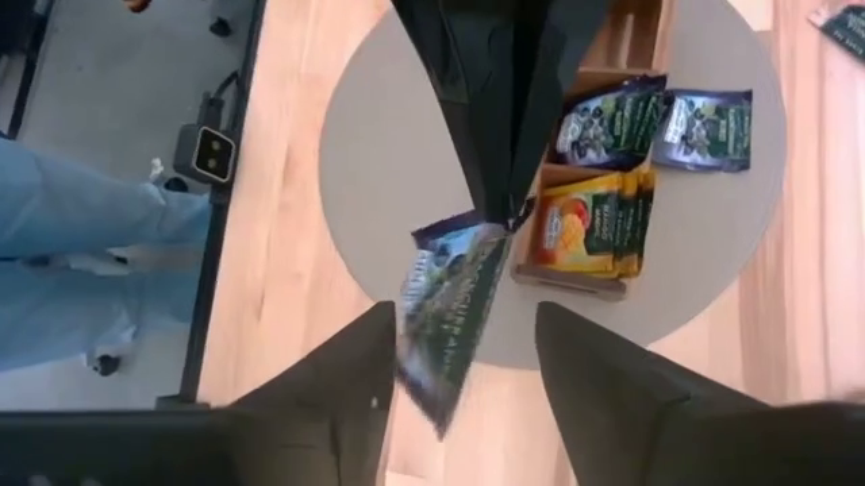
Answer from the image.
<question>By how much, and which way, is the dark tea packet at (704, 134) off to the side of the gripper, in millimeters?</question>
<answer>200 mm right</answer>
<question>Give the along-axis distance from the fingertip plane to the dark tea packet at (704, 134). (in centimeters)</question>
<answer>24.6 cm</answer>
